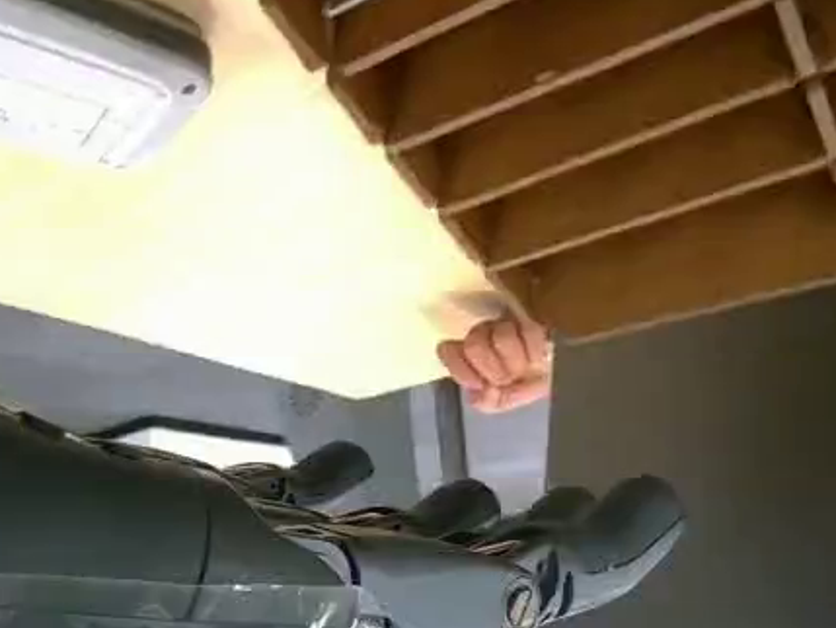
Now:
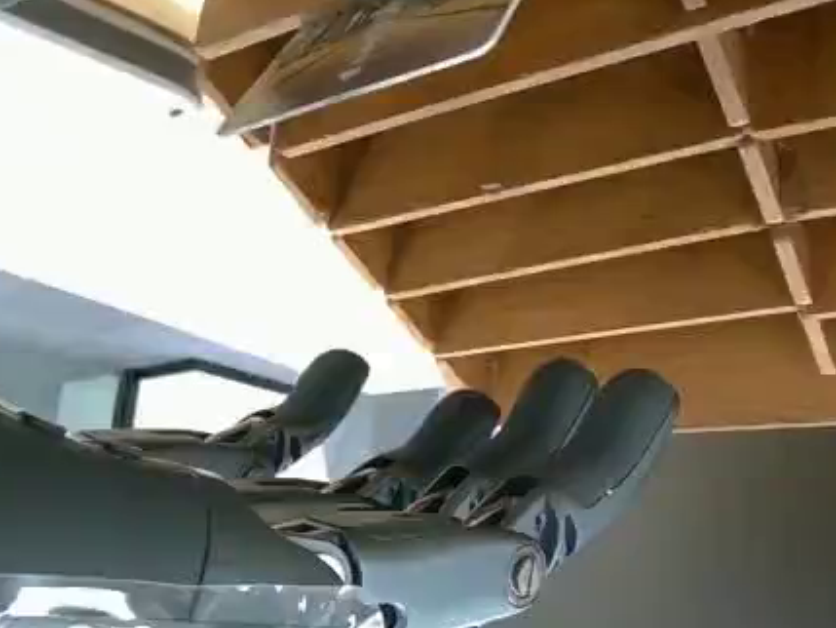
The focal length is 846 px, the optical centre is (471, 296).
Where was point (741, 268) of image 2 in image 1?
[769, 135]
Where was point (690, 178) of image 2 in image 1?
[722, 50]
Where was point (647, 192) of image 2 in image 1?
[683, 69]
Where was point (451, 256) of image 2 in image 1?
[500, 160]
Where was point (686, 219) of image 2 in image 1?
[725, 85]
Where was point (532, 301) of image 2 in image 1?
[577, 198]
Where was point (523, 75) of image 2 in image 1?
out of view
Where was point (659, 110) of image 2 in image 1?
out of view
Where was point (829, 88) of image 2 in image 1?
out of view
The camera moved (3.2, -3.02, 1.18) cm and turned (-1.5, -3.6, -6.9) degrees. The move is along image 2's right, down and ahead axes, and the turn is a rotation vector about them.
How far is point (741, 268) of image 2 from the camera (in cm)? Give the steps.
In image 1: (769, 135)
Lens distortion: small
With the camera's turn undone = (769, 135) rotated by (1.5, 3.6, 6.9) degrees = (851, 149)
Parallax in y = 149 - 268 = -119 px
Pixels from centre = 149 - 296 = -147 px
Depth = (focal length * move down - pixels from centre * move ahead) / parallax = (846 * (-3.02) - (-147) * 1.18) / (-119) = (-2554.92 - (-173.46)) / (-119) = -2381.46 / (-119) = 20.0 cm
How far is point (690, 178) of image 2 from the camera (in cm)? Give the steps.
In image 1: (722, 50)
Lens distortion: small
With the camera's turn undone = (722, 50) rotated by (1.5, 3.6, 6.9) degrees = (813, 56)
Parallax in x = 813 - 690 = 123 px
Pixels from centre = 813 - 471 = 342 px
Depth = (focal length * move right - pixels from centre * move ahead) / parallax = (846 * 3.2 - 342 * 1.18) / 123 = (2707.2 - 403.56) / 123 = 2303.64 / 123 = 18.7 cm
